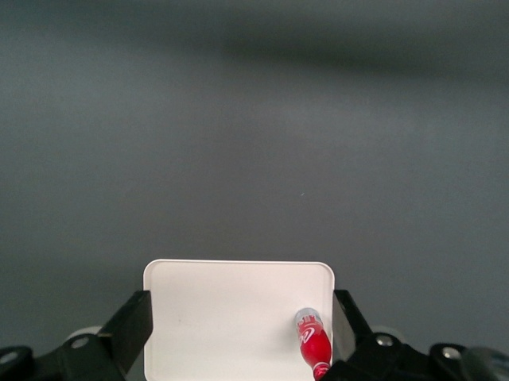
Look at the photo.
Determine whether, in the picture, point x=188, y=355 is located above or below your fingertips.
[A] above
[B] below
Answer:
B
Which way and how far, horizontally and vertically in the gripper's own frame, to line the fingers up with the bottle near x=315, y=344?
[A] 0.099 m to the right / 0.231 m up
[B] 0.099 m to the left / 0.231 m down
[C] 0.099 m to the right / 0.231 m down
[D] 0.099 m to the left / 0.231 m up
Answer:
C
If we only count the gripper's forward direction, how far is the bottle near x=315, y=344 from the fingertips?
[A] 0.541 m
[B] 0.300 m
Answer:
B
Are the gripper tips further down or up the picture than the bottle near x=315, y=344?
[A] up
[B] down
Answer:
A
